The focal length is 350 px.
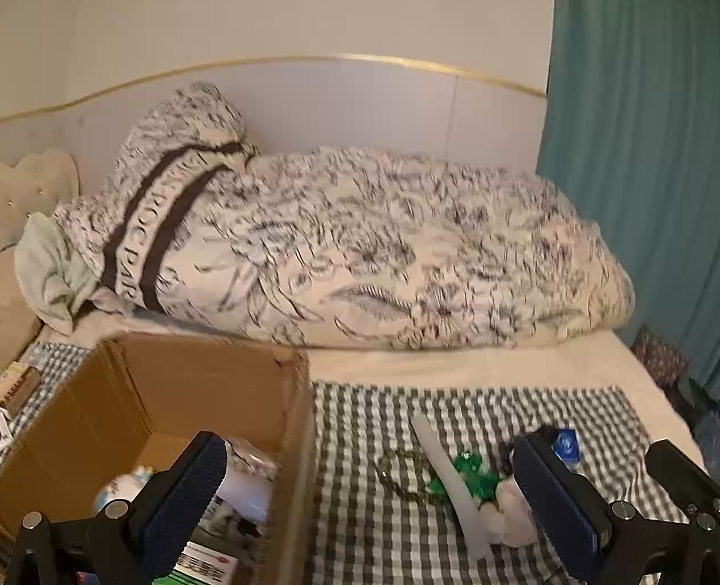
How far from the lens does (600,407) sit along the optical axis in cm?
42.5

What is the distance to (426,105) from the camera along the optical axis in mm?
1062

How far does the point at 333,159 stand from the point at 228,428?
59.4 cm

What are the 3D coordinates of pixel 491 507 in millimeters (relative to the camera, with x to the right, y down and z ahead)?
(132, 211, 284)

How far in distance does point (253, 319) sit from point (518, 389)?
1.339 feet

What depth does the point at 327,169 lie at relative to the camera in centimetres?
67.2

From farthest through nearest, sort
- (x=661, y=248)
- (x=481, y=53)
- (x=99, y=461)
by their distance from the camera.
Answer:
(x=661, y=248)
(x=481, y=53)
(x=99, y=461)

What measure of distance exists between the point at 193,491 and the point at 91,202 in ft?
2.404

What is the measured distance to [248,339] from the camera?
1.751 feet

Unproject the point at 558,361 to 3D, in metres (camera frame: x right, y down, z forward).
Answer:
(0.356, 0.115, 0.548)

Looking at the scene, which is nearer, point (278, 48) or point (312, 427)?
point (312, 427)

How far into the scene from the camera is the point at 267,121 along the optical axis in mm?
1121

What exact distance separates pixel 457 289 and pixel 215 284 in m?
0.372

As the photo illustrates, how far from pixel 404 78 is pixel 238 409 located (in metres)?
1.131

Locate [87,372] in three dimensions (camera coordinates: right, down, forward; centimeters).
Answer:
(-26.7, 6.7, 25.9)

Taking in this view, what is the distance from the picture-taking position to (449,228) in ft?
2.169

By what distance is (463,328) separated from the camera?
53.7cm

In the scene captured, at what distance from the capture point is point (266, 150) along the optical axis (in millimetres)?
1167

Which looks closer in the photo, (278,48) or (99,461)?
(99,461)

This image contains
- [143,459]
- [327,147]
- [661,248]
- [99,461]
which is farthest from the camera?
[661,248]

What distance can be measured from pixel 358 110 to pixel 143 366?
1.066m

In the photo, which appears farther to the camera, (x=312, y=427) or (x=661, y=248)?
(x=661, y=248)

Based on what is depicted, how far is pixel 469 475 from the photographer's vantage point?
331 mm
